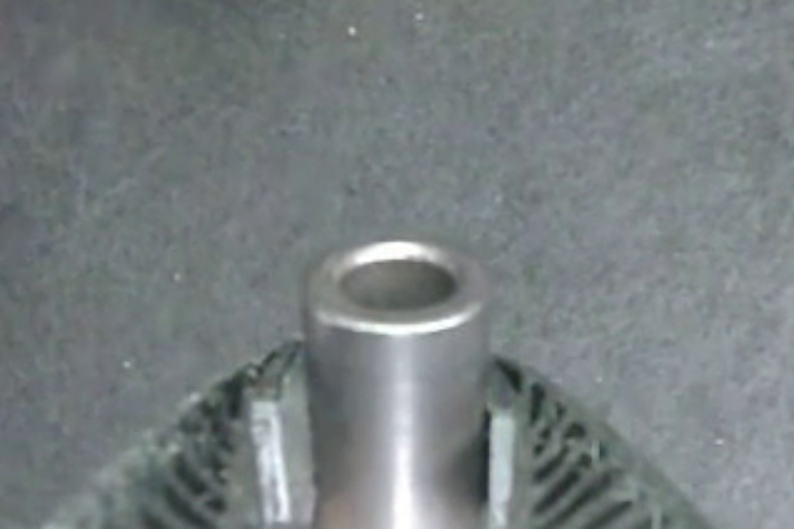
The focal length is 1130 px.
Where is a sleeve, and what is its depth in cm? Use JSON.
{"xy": [395, 370], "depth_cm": 11.2}
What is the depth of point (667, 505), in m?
0.102
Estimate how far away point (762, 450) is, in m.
0.205
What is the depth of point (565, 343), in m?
0.200
